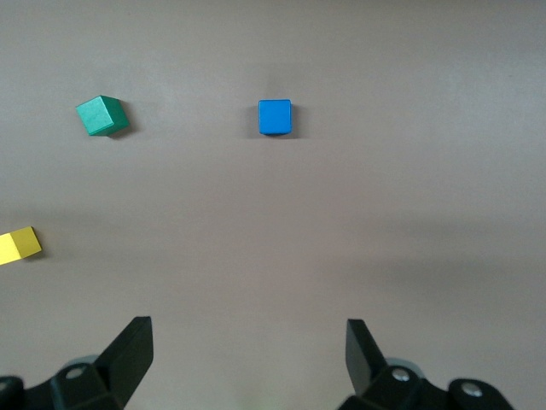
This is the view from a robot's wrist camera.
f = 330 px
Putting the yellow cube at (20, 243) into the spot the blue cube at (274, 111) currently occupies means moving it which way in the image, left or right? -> right
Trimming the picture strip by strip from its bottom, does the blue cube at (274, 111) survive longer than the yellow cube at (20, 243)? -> yes
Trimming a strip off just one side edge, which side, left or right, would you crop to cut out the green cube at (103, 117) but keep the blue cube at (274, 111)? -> left
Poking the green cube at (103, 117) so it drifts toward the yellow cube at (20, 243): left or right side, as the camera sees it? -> right
